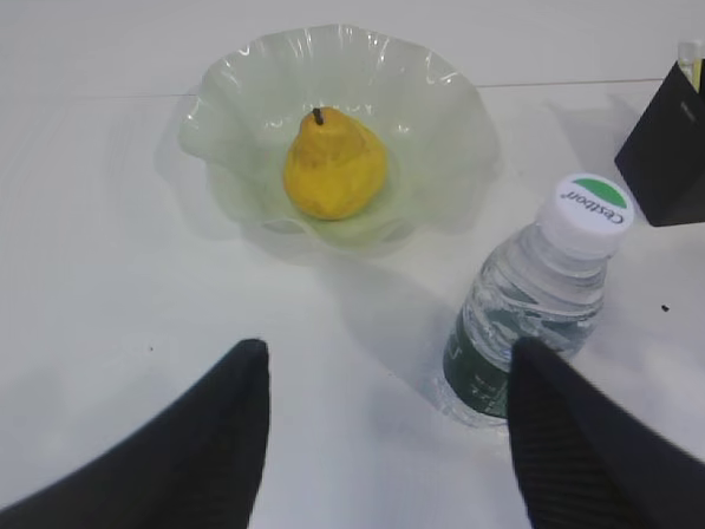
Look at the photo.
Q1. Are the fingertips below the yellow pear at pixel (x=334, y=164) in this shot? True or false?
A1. True

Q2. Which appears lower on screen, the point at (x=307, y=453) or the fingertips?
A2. The point at (x=307, y=453)

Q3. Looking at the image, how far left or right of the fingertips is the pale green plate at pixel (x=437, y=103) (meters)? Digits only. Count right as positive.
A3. +0.041

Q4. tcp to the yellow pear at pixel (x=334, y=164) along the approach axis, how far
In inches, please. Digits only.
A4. 10.3

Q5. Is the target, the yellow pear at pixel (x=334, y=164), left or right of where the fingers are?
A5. left

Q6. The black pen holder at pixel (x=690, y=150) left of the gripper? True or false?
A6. False

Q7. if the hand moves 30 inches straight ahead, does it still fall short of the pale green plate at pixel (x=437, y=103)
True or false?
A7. False

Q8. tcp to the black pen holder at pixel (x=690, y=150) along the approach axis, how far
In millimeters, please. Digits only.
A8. 296

